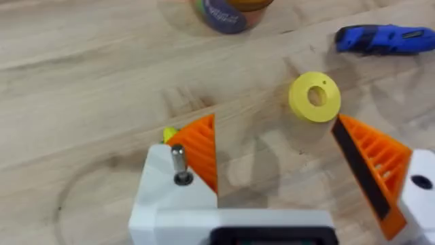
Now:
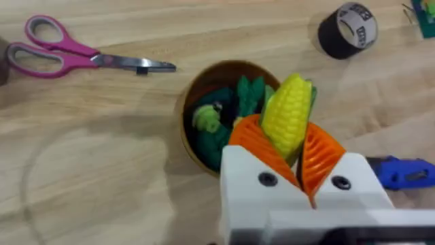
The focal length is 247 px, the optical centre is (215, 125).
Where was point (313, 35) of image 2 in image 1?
out of view
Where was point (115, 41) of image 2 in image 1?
out of view
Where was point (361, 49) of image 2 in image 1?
out of view
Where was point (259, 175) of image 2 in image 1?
on the gripper
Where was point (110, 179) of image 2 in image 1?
[149, 44]
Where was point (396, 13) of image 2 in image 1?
out of view
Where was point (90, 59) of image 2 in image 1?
out of view
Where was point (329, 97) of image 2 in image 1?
out of view
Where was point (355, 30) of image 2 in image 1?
out of view
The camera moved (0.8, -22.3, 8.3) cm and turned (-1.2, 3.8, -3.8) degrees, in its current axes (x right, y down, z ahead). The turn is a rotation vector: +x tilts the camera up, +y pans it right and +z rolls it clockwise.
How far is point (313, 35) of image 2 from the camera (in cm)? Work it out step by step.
Match in image 1: out of view, so can't triangulate
Estimated depth ≈ 48.5 cm
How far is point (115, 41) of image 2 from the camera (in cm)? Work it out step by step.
Match in image 1: out of view, so can't triangulate
Estimated depth ≈ 37.6 cm
